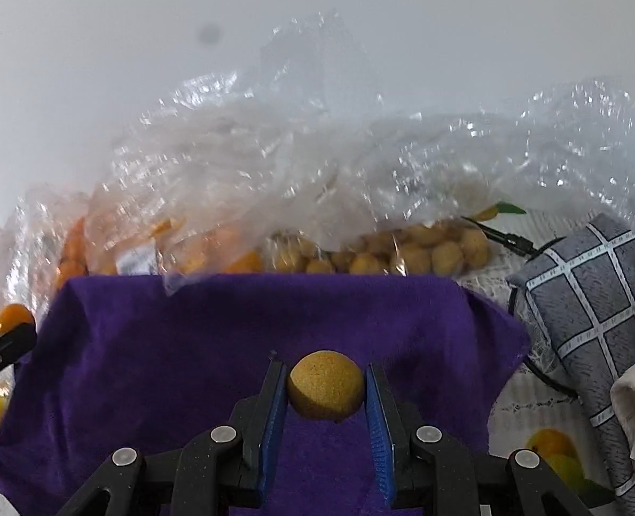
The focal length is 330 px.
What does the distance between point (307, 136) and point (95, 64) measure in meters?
0.23

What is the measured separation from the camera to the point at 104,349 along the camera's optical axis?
0.22 meters

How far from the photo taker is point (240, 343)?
0.673ft

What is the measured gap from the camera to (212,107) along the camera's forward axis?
21.2 centimetres

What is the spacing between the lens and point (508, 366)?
16.0 centimetres

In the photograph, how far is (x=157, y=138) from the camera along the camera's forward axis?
242 millimetres

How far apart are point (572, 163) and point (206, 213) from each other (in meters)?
0.23

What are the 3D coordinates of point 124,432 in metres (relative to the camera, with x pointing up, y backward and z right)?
(-0.113, -0.170, -0.130)

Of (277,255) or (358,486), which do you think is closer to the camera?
(358,486)

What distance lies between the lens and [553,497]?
1.70 inches

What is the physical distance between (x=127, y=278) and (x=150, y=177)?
86 mm

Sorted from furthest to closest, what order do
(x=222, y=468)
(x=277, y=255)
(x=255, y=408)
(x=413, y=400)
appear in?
(x=277, y=255)
(x=413, y=400)
(x=255, y=408)
(x=222, y=468)

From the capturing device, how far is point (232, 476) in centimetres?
6.2

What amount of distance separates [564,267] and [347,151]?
0.14 metres

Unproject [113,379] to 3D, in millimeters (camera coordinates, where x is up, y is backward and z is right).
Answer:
(-87, -202, -155)

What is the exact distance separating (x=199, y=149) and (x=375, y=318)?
0.18 m

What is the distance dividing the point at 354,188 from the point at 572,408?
18.1 cm

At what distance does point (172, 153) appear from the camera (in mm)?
241

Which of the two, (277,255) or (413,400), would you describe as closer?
(413,400)

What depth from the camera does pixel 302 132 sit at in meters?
0.21

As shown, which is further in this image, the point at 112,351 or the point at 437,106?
the point at 112,351

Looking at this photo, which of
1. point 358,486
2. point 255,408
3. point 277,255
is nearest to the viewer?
point 255,408

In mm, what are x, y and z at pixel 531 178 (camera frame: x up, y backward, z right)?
(42, -137, 106)
